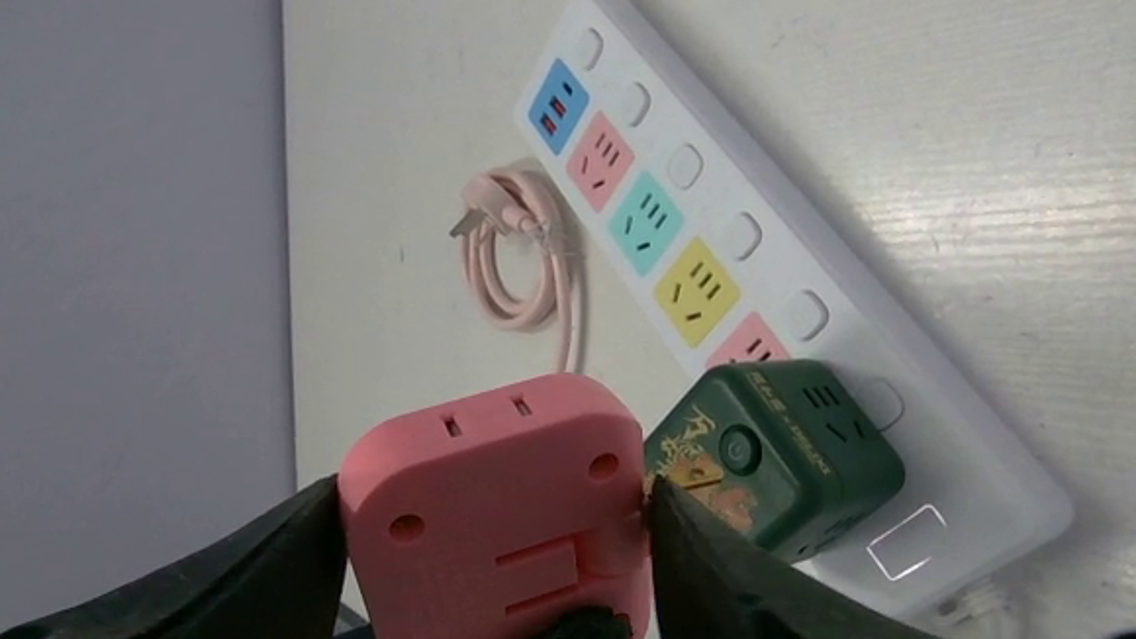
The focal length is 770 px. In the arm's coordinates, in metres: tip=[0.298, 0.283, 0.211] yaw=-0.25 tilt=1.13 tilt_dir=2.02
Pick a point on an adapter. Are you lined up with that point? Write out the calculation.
Adapter: pixel (768, 443)
Spot straight below the gripper: (932, 425)
Error right in the picture ≈ -0.018 m
Error up in the picture ≈ -0.003 m
Picture right, in the arm's axes = (cos(yaw), sin(yaw)) = (cos(-0.25), sin(-0.25)) = (0.969, -0.247)
Picture up, in the arm's axes = (-sin(yaw), cos(yaw)) = (0.247, 0.969)
Move = error right × picture right + error up × picture up = -0.018 × (0.969, -0.247) + (-0.003) × (0.247, 0.969) = (-0.018, 0.002) m
Target = tip + move = (0.298, 0.283) + (-0.018, 0.002) = (0.280, 0.285) m
Distance to move = √((-0.018)² + 0.002²) = 0.018 m
Lined up (within 0.02 m)? 0.018 < 0.02, so yes
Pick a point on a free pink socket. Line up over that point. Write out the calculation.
Free pink socket: pixel (490, 504)
Spot straight below the gripper: (932, 425)
Error right in the picture ≈ 0.015 m (measured in the arm's xy plane; from this camera angle, the point appears left of the landing spot)
Error up in the picture ≈ 0.003 m
Picture right, in the arm's axes = (cos(yaw), sin(yaw)) = (cos(-0.25), sin(-0.25)) = (0.969, -0.247)
Picture up, in the arm's axes = (-sin(yaw), cos(yaw)) = (0.247, 0.969)
Move = error right × picture right + error up × picture up = 0.015 × (0.969, -0.247) + 0.003 × (0.247, 0.969) = (0.015, -0.001) m
Target = tip + move = (0.298, 0.283) + (0.015, -0.001) = (0.313, 0.282) m
Distance to move = √(0.015² + (-0.001)²) = 0.015 m
Lined up already (within 0.02 m)? 0.015 < 0.02, so yes
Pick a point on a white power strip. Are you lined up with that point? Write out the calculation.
White power strip: pixel (737, 269)
Spot straight below the gripper: (932, 425)
Error right in the picture ≈ -0.076 m
Error up in the picture ≈ 0.053 m
Picture right, in the arm's axes = (cos(yaw), sin(yaw)) = (cos(-0.25), sin(-0.25)) = (0.969, -0.247)
Picture up, in the arm's axes = (-sin(yaw), cos(yaw)) = (0.247, 0.969)
Move = error right × picture right + error up × picture up = -0.076 × (0.969, -0.247) + 0.053 × (0.247, 0.969) = (-0.061, 0.070) m
Target = tip + move = (0.298, 0.283) + (-0.061, 0.070) = (0.237, 0.353) m
Distance to move = √((-0.061)² + 0.070²) = 0.093 m
Lined up (within 0.02 m)? 0.093 ≥ 0.02, so no
